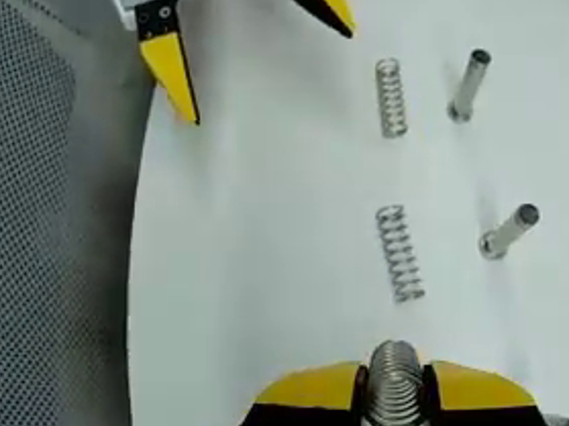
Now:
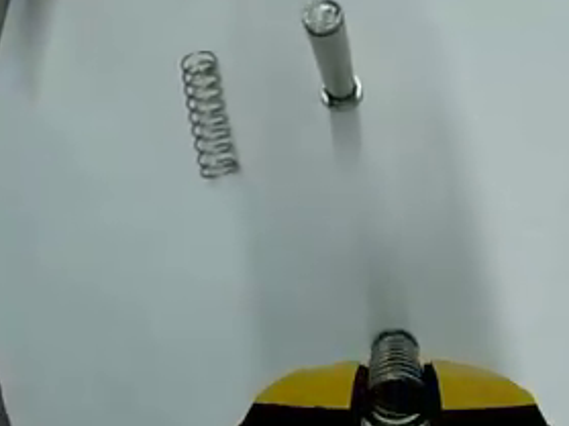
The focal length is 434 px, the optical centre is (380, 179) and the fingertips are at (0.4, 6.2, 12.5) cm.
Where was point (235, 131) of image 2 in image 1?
[417, 266]
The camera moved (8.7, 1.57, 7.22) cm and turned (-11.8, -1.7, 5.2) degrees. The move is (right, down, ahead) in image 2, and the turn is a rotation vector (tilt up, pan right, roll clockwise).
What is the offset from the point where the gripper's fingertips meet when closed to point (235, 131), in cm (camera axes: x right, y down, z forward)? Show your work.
Match in image 1: (417, 266)
Lens distortion: small
Corrected for the turn = (417, 266) rotated by (11.8, 1.7, -5.2) degrees = (433, 172)
Parallax in x = 433 - 235 = 198 px
Pixels from centre = 433 - 380 = 53 px
Depth = (focal length * move right - pixels from centre * move ahead) / parallax = (434 * 8.7 - 53 * 7.22) / 198 = (3775.8 - 382.66) / 198 = 3393.14 / 198 = 17.1 cm
Right of the camera: about -6.0 cm
Down from the camera: about -2.0 cm
Offset = (right, down, depth) - fingertips = (-6.0, -2.0, 17.1) - (0.4, 6.2, 12.5) = (-6.4, -8.2, 4.6) cm
Would the fingertips close on that exact spot? no
